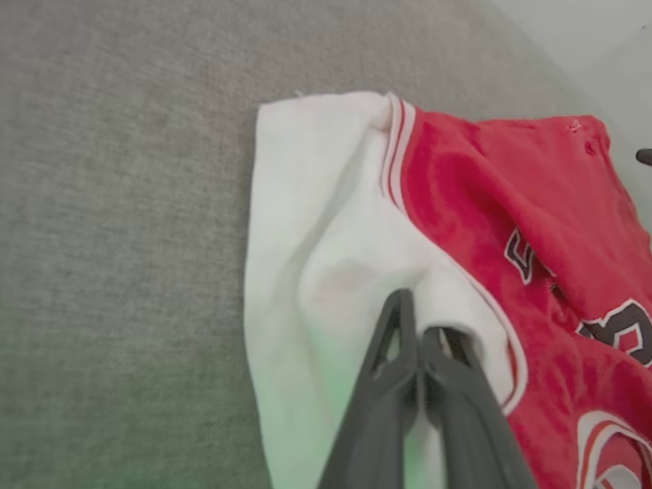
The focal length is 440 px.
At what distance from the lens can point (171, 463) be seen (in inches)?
4.52

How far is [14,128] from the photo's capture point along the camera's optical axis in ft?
0.387

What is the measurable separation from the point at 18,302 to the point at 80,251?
0.016 meters

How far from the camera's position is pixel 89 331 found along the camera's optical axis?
0.114m

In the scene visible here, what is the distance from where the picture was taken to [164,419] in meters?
0.116

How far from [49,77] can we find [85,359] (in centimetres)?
7.2

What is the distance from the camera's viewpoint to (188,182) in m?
0.134

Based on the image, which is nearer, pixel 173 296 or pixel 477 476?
pixel 477 476

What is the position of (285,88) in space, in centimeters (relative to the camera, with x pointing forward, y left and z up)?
(16.2, 1.4, 5.6)

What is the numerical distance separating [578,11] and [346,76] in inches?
22.33

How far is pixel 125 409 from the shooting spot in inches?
4.46

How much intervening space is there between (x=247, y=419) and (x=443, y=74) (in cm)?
19.9

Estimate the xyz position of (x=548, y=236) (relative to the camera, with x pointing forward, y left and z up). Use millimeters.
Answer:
(185, -101, 3)

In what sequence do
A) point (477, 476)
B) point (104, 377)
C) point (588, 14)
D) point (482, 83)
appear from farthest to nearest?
point (588, 14) → point (482, 83) → point (104, 377) → point (477, 476)

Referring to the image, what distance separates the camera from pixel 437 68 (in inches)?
9.19

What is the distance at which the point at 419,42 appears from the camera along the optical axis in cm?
23.1

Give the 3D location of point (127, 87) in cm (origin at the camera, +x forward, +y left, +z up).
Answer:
(13.4, 5.5, 4.4)

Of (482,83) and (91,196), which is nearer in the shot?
(91,196)

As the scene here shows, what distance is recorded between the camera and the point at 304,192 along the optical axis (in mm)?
140

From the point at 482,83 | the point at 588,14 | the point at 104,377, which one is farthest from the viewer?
the point at 588,14

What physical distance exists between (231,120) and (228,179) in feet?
0.070

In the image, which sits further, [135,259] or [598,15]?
[598,15]

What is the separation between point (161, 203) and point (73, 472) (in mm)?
66
